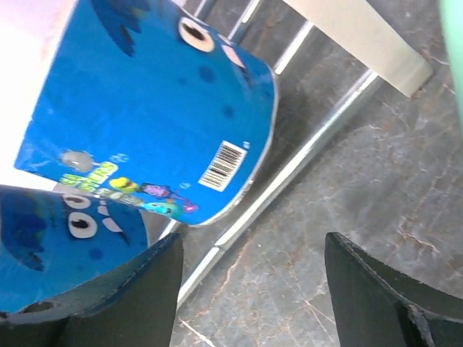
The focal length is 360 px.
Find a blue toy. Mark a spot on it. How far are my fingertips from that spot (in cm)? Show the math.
Where the fingertips would meet: at (254, 240), depth: about 14.9 cm
Blue toy: at (150, 130), depth: about 15.3 cm
Forward = object depth - fingertip depth = 15.3 - 14.9 = 0.4 cm
Right of the fingertips: about -4.5 cm
Down from the fingertips: about -4.7 cm
Total distance = sqrt(forward^2 + right^2 + down^2) = sqrt(0.4^2 + (-4.5)^2 + (-4.7)^2) = 6.5 cm
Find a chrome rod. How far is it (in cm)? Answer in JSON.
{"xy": [360, 94], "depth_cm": 18.9}
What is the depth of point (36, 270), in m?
0.214
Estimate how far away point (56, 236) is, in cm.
23.0
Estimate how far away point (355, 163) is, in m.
0.195
